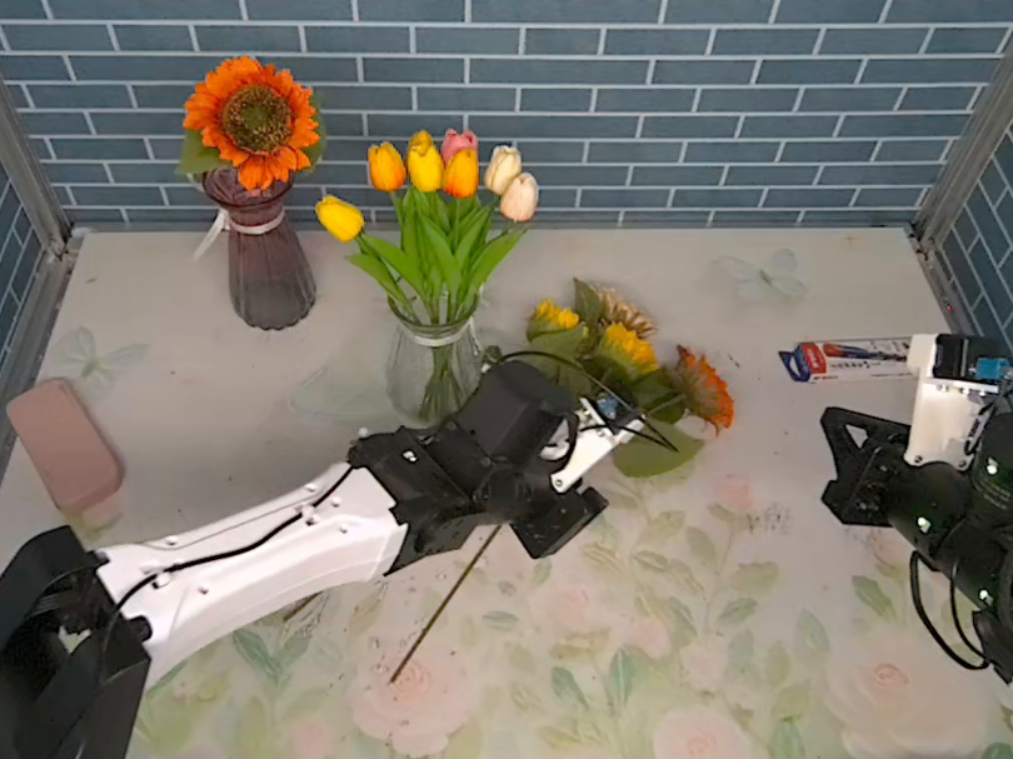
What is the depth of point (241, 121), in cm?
75.2
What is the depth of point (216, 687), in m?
0.856
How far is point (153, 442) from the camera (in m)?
1.012
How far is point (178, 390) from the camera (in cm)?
108.1
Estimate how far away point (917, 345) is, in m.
0.635
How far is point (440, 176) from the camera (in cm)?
86.5
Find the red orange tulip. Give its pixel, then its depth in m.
(458, 169), 0.844 m
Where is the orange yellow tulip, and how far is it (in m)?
(425, 160), 0.862 m
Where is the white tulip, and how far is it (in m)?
(502, 166), 0.865 m
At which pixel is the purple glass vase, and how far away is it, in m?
(270, 284), 1.080 m
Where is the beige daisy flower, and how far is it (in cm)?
(614, 308), 106.7 cm
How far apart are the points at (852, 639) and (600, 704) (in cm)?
25.7
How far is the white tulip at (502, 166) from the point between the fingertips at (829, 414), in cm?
36.0
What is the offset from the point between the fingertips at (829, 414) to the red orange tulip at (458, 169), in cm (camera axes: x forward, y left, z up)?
11.8, 29.3, 21.1
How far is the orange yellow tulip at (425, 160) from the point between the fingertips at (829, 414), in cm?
41.5
